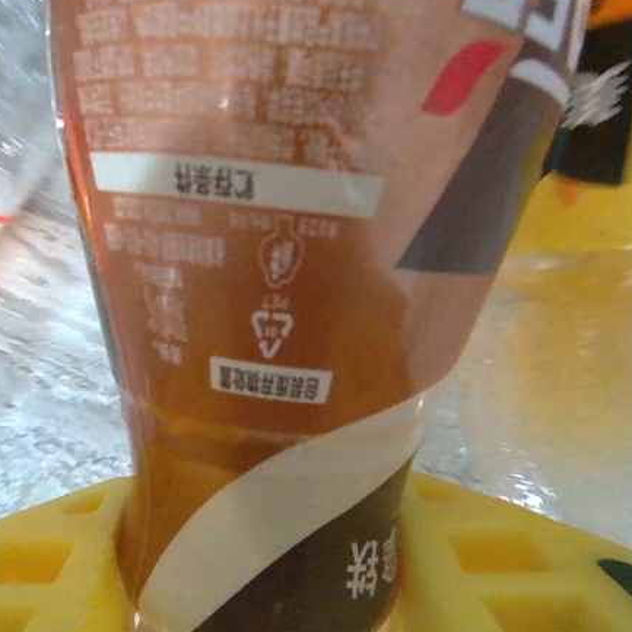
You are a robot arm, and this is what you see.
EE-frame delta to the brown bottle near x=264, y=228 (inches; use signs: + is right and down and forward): +0.0, -2.1, -0.8
